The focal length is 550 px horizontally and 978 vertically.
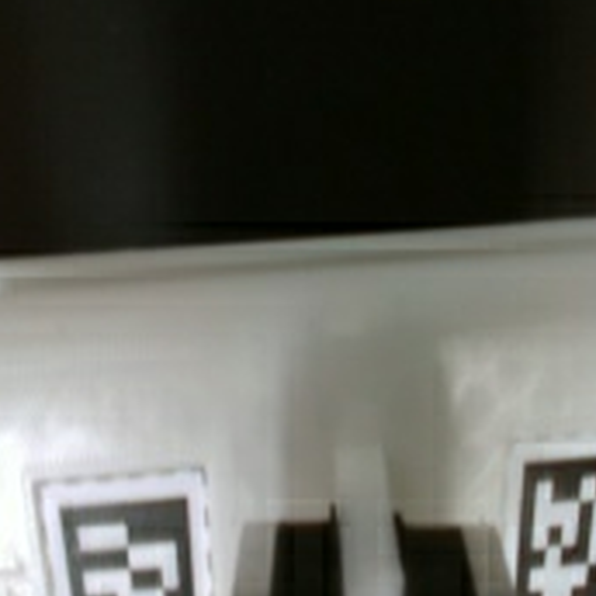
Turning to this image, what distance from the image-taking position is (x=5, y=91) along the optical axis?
0.127m

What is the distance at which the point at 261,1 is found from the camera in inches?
4.86

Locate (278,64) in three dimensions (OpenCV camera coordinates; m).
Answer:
(-0.004, -0.030, 0.126)

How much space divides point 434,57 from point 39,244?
0.097 meters

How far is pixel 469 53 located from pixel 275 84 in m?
0.046

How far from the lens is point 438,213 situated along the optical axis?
0.133 meters

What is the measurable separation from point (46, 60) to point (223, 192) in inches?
1.65

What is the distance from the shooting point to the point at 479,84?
12.7 centimetres

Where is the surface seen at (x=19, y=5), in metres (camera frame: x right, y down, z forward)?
(-0.061, -0.036, 0.123)

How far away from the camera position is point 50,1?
12.3 centimetres

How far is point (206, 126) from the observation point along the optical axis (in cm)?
12.9

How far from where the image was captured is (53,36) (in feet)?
0.409

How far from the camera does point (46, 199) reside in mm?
132

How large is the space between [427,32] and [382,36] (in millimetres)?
11

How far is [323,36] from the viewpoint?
12.5 cm

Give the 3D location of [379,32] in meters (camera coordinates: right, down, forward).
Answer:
(0.019, -0.035, 0.125)
